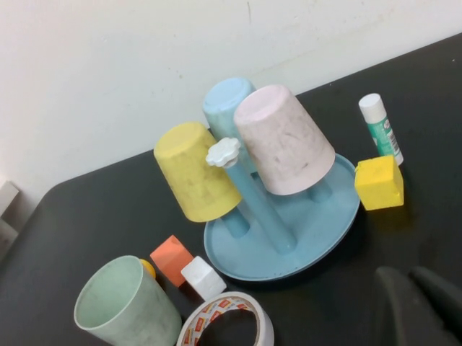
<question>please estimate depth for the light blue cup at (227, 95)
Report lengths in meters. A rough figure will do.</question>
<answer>Around 0.40 m.</answer>
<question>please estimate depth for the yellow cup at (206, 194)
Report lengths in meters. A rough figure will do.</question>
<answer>Around 0.38 m.</answer>
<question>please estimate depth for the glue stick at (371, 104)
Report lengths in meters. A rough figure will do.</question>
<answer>Around 0.38 m.</answer>
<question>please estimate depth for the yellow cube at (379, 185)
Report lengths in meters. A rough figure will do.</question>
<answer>Around 0.37 m.</answer>
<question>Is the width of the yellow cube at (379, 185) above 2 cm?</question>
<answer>yes</answer>
